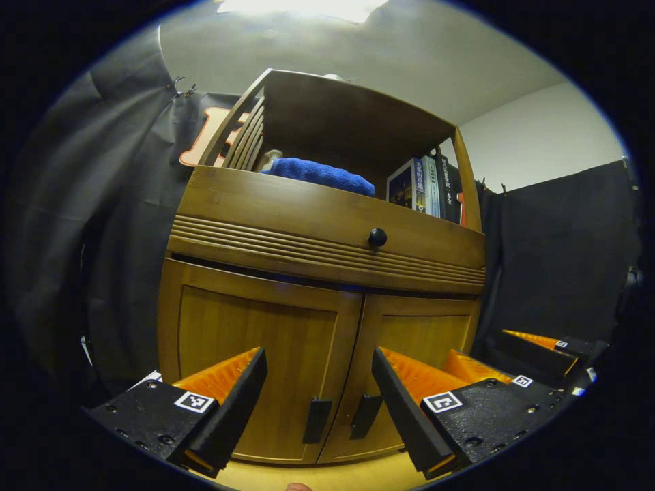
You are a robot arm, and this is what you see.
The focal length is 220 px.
Operator: The surface at column 230, row 138 to the surface at column 465, row 249, how far? Use a full sentence.
Robot: Measured in 3D, the distance from the surface at column 230, row 138 to the surface at column 465, row 249 is 78.5 cm.
Operator: How far from the camera would you say the surface at column 348, row 234 is? Use a full sentence.
Robot: The estimated depth of the surface at column 348, row 234 from the camera is 29.1 cm.
Operator: Please tell me the depth of the surface at column 465, row 249 as seen from the camera. Use a full sentence.
Robot: The depth at the surface at column 465, row 249 is 34.4 cm.
Operator: I'd like the distance from the camera to the surface at column 237, row 171. Use a full sentence.
Robot: From where the picture was taken, the surface at column 237, row 171 is about 26.9 cm away.
Operator: Find the distance between the surface at column 136, row 266 and the camera. Use a full sentence.
Robot: Along the camera's viewing axis, the surface at column 136, row 266 is 44.0 cm out.
